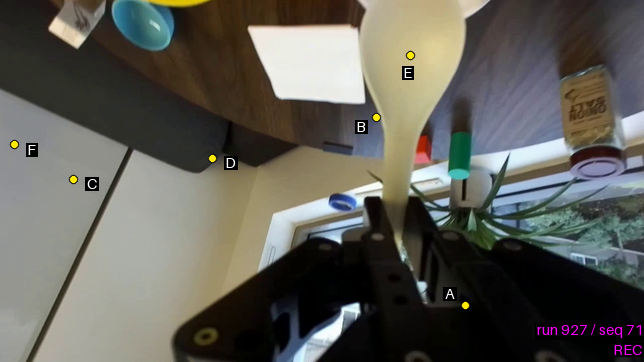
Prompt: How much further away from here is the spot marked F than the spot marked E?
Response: 122.4 centimetres

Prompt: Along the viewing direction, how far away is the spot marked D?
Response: 158.1 centimetres

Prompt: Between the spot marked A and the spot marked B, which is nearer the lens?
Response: the spot marked A

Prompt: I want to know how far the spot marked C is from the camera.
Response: 144.8 centimetres

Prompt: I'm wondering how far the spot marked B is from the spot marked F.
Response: 148.8 centimetres

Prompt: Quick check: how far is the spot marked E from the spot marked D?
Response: 152.6 centimetres

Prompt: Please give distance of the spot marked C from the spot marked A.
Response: 169.6 centimetres

